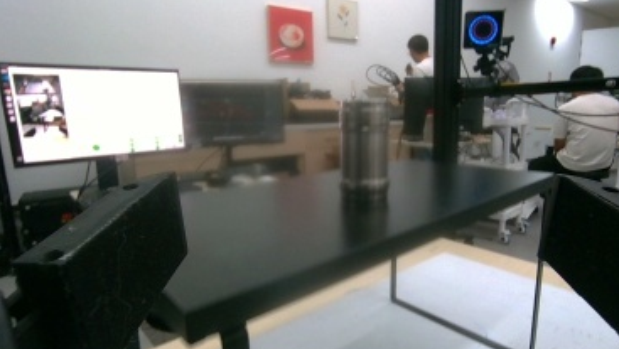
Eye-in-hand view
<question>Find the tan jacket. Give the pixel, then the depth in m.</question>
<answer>no tan jacket in this image</answer>
<question>Find the cup. Give the pixel, then the depth in m.</question>
<answer>x=363, y=147, 0.28 meters</answer>
<question>The black tabletop @ x=304, y=231 and the spot at x=204, y=187: which one is nearer to the camera?</question>
<answer>black tabletop @ x=304, y=231</answer>
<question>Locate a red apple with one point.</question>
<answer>not in the image</answer>
